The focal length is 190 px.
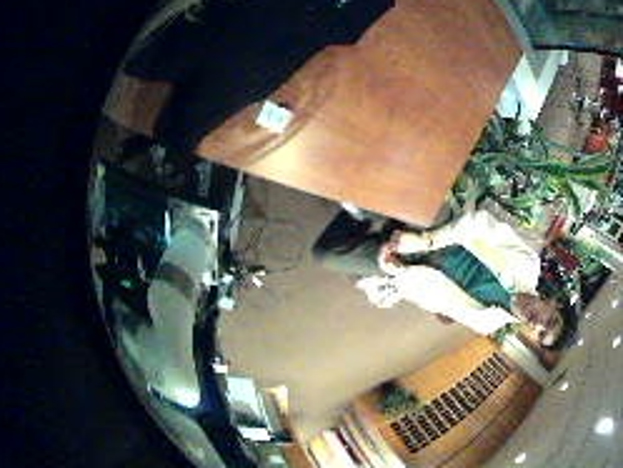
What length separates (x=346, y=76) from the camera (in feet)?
0.809

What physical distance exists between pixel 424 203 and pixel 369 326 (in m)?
1.987

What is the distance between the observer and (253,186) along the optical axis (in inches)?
43.02

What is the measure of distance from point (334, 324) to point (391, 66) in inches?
77.96

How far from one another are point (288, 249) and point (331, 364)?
1.858 m

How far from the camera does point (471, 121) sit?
0.267 meters

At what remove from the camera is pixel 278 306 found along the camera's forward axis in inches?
62.76

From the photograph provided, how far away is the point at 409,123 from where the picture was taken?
0.933 ft

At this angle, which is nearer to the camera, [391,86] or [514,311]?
[391,86]

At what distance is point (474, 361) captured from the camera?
3.067 m

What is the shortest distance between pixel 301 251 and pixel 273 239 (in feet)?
0.652

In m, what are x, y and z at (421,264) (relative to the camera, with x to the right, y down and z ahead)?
(0.443, 0.141, 0.704)

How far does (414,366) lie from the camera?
339.4cm

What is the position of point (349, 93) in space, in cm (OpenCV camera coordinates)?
(3.5, -22.2, 26.2)

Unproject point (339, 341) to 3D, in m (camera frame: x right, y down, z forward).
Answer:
(0.191, 1.181, 2.034)

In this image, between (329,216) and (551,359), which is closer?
(329,216)

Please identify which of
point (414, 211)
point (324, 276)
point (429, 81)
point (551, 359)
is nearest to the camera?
point (429, 81)

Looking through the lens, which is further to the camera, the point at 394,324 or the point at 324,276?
the point at 394,324

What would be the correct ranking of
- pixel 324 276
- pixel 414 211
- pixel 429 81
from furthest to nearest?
pixel 324 276, pixel 414 211, pixel 429 81

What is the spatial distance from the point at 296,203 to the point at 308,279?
0.589m

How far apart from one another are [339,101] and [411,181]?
0.218 meters

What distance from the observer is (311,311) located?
1684 mm

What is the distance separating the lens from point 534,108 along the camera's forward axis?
0.365m
